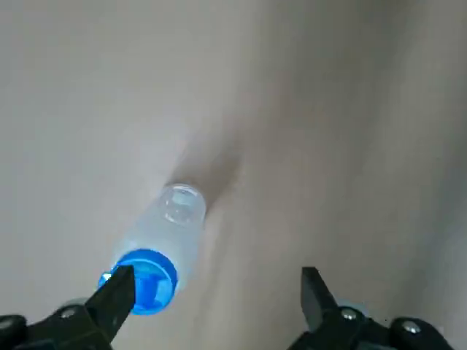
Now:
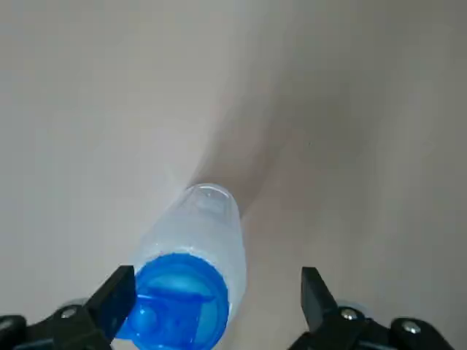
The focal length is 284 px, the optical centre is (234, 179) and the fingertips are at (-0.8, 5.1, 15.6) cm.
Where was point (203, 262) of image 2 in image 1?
[161, 256]
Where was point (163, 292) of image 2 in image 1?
[143, 276]
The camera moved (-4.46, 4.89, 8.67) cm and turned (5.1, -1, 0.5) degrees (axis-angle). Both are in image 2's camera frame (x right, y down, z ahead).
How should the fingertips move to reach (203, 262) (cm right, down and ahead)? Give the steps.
Same point in image 1: (161, 256)
Lens distortion: small
Without the rotation = (161, 256) rotated by (-5.1, 1, -0.5) degrees = (165, 284)
Parallax in x = 165 - 203 = -38 px
Pixels from centre = 165 - 234 = -69 px
Depth = (focal length × move right - pixels from centre × move ahead) / parallax = (284 × (-4.46) - (-69) × 8.67) / (-38) = (-1266.64 - (-598.23)) / (-38) = -668.41 / (-38) = 17.6 cm
Right of the camera = (x - centre x) × depth / focal length = (203 - 234) × 17.6 / 284 = -1.9 cm
Down from the camera = (y - centre y) × depth / focal length = (262 - 179) × 17.6 / 284 = 5.1 cm
Offset = (right, down, depth) - fingertips = (-1.9, 5.1, 17.6) - (-0.8, 5.1, 15.6) = (-1.1, 0.0, 2.0) cm
Would closing now pinch that exact spot? no
